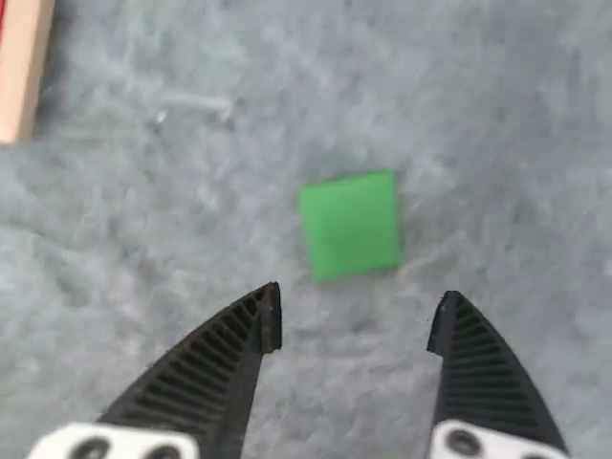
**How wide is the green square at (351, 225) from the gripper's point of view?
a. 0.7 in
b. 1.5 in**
b

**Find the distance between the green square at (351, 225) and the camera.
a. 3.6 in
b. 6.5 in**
b

